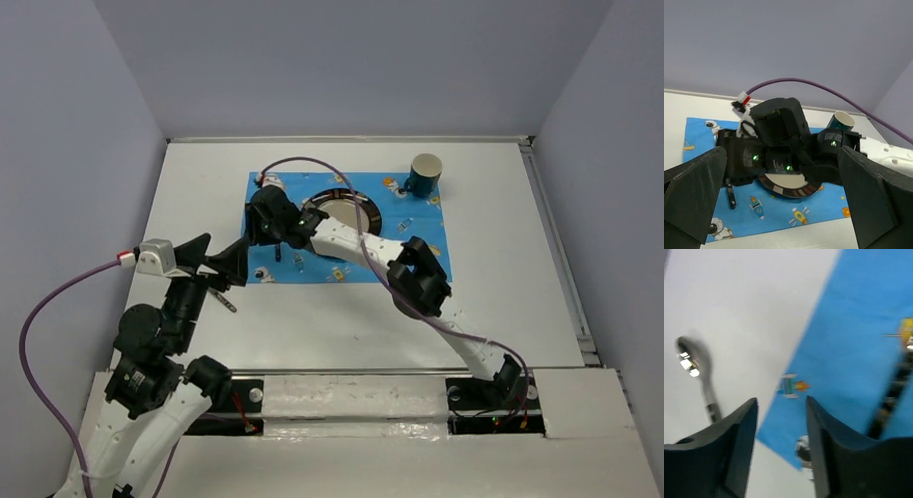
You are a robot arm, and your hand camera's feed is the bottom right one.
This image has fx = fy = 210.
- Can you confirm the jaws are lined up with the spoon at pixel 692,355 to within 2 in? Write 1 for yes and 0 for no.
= 0
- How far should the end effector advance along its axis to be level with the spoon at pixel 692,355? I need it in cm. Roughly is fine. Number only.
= 11
